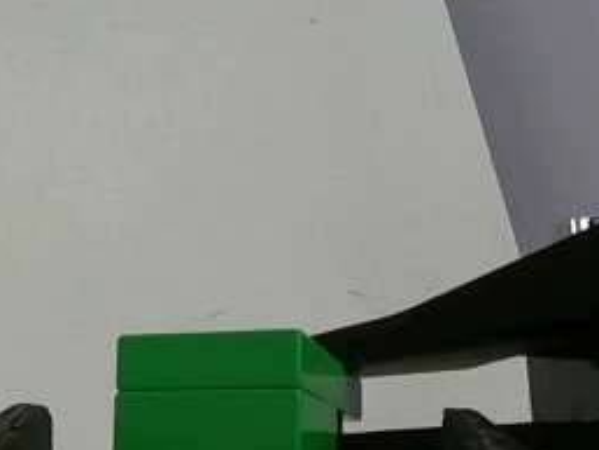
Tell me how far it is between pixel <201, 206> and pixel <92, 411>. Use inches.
4.7
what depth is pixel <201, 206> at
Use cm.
42.3
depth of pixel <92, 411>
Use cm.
34.1
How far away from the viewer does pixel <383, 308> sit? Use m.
0.524
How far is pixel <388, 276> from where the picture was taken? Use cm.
53.8
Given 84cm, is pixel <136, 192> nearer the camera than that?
yep
